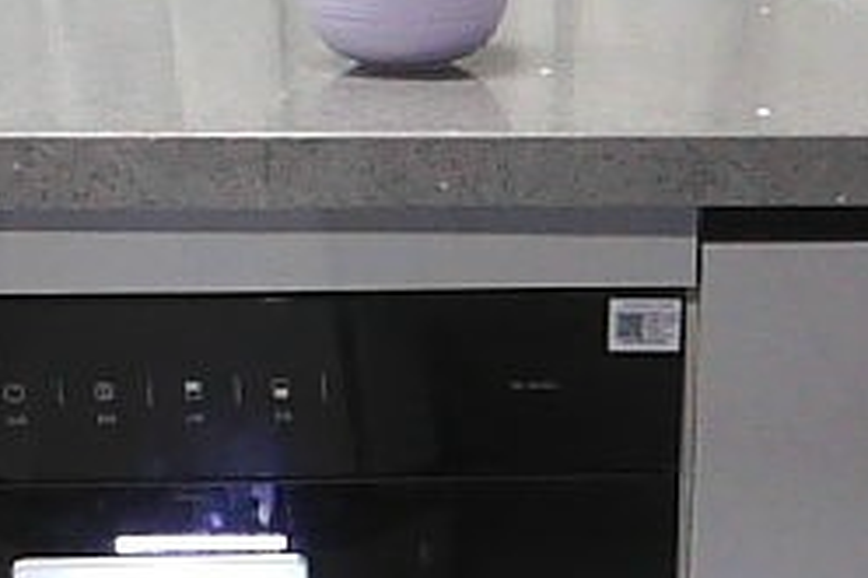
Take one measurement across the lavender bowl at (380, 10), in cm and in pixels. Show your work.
Actual size ≈ 11.2 cm
Opposite edges: (309, 10), (502, 10)
Apparent size = 502 - 309 = 193 px
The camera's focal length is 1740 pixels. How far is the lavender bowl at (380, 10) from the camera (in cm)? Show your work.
Distance from the camera = focal length * actual size / apparent size = 1740 * 11.2 / 193 = 101.0 cm
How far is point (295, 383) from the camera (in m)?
0.96
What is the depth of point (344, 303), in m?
0.94
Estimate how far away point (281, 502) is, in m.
0.98
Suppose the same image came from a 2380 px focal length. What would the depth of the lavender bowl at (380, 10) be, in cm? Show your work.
Distance from the camera = focal length * actual size / apparent size = 2380 * 11.2 / 193 = 138.1 cm
